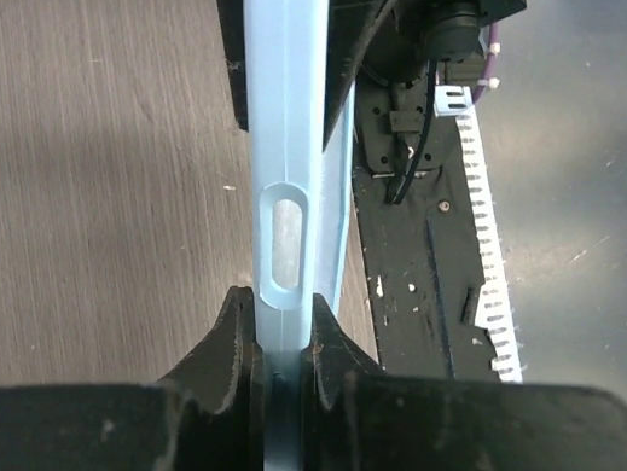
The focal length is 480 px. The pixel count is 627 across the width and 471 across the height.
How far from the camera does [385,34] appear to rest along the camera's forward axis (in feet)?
1.098

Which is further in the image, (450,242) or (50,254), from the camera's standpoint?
(450,242)

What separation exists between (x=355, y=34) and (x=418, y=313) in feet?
1.043

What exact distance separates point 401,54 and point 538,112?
0.577 ft

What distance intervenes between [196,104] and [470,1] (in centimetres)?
18.9

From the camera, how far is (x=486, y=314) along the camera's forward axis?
395 millimetres

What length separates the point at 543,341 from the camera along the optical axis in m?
0.413

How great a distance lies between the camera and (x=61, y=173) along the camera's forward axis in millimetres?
301

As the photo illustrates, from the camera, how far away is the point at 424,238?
386mm

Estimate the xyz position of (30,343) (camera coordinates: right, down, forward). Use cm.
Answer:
(-17.5, 6.7, 28.3)

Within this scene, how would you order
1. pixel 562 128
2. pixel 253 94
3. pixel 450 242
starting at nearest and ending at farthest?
1. pixel 253 94
2. pixel 450 242
3. pixel 562 128

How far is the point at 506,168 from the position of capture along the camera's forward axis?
42.3 cm

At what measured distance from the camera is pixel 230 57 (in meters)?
0.091

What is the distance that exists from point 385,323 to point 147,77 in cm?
25.0

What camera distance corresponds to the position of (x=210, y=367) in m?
0.083

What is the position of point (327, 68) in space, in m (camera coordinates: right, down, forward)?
(0.003, -0.031, 0.088)

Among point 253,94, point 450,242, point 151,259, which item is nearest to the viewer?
point 253,94

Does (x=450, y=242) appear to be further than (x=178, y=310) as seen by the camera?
Yes

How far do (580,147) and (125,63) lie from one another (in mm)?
405

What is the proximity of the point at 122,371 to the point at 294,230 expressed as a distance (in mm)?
262

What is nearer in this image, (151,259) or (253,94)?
(253,94)

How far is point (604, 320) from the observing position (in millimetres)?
439

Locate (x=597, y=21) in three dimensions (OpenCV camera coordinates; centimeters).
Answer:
(28.3, -21.4, 48.3)
